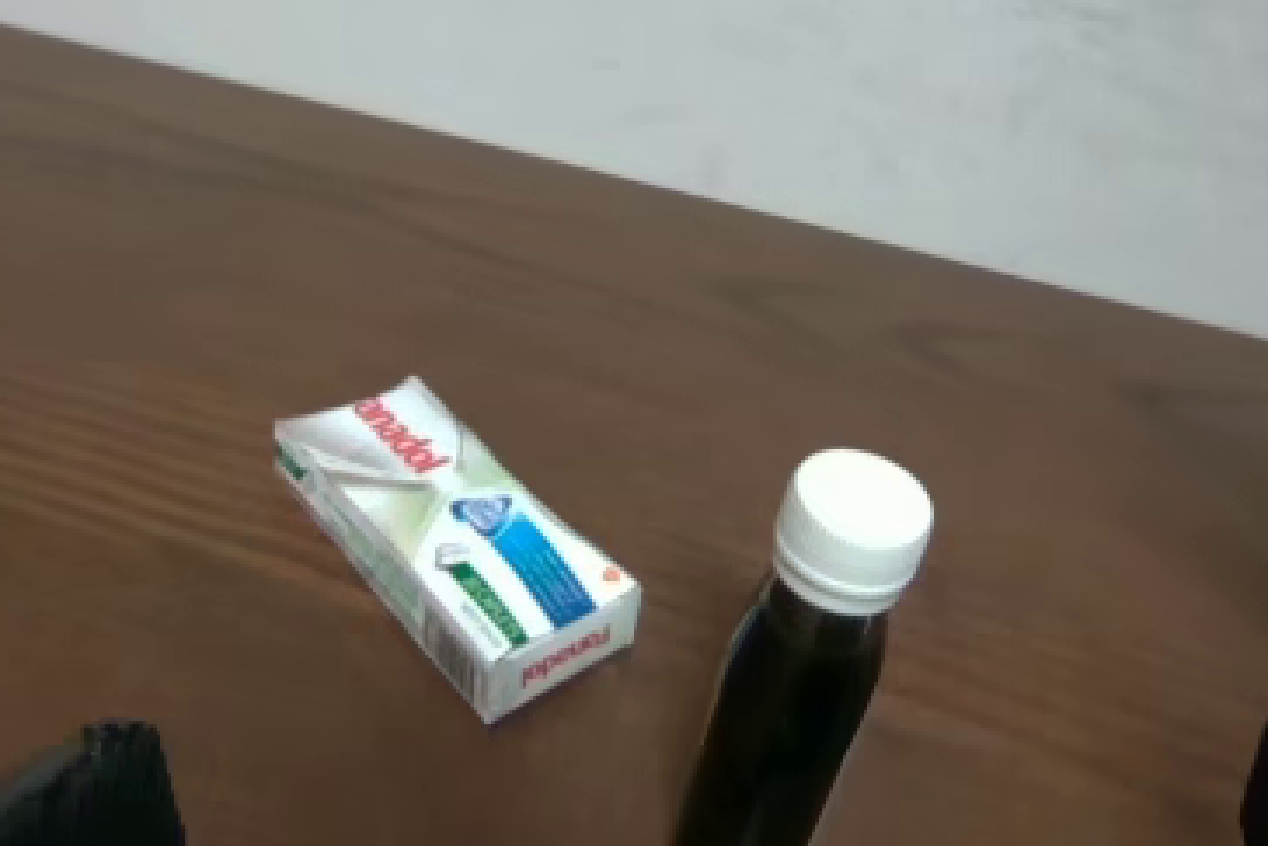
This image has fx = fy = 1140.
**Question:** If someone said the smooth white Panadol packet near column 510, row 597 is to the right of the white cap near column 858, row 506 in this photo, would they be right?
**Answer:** No

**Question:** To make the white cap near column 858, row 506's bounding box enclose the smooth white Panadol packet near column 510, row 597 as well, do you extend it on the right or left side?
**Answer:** Left

